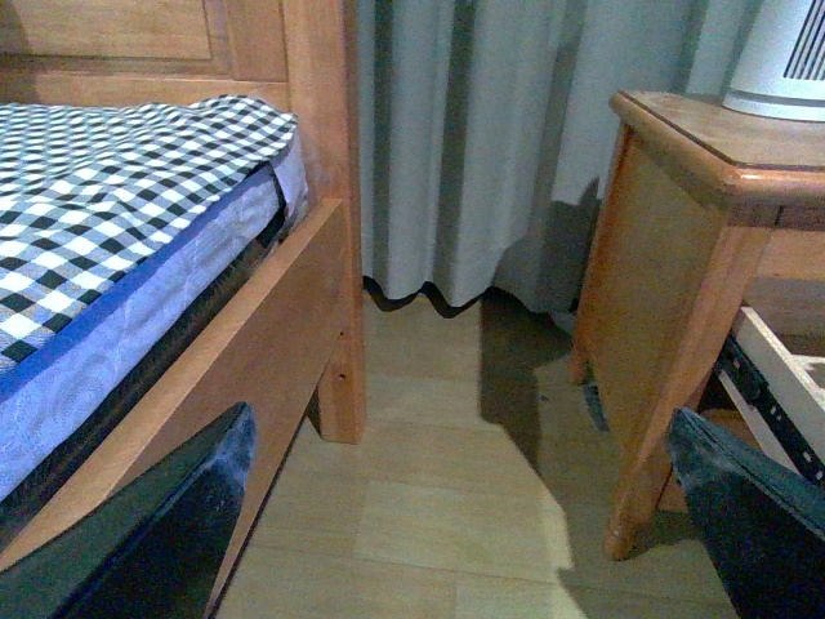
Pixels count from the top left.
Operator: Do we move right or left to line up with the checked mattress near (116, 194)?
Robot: left
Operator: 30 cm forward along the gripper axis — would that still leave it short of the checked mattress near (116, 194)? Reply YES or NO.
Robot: NO
